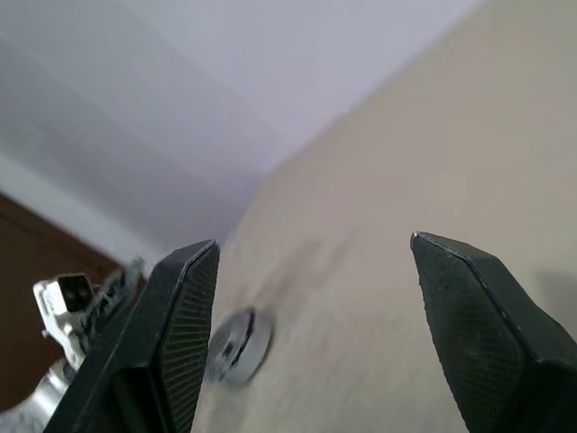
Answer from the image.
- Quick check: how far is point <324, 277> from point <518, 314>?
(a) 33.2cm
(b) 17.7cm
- a
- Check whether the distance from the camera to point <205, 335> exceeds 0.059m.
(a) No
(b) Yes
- b
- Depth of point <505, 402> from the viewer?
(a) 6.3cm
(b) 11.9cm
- a
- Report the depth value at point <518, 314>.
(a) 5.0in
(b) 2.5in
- b
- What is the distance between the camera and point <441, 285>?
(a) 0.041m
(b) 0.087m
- b
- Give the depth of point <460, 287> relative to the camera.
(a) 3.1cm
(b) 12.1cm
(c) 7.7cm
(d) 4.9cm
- c
